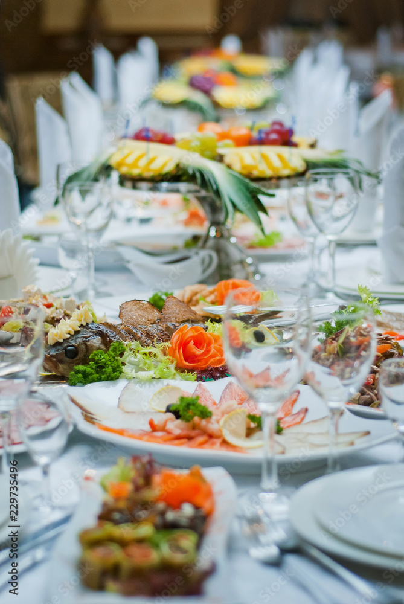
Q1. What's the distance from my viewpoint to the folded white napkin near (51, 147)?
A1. Roughly 2219 millimetres.

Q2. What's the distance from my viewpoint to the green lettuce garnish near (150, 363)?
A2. Roughly 1107 millimetres.

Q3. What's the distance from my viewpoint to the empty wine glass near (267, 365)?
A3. Roughly 874 millimetres.

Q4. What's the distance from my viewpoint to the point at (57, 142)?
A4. Roughly 2209 millimetres.

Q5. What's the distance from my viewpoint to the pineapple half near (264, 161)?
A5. Roughly 1512 millimetres.

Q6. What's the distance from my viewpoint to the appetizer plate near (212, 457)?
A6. Roughly 919 millimetres.

